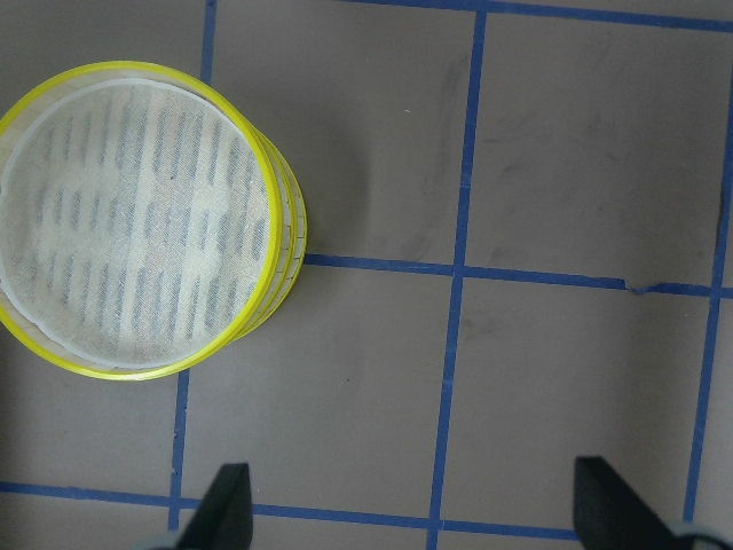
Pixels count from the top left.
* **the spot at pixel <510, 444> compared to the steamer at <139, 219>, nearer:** steamer at <139, 219>
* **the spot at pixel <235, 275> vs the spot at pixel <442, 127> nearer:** spot at pixel <235, 275>
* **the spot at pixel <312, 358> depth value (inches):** 19.3
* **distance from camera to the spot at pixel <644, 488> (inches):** 19.5
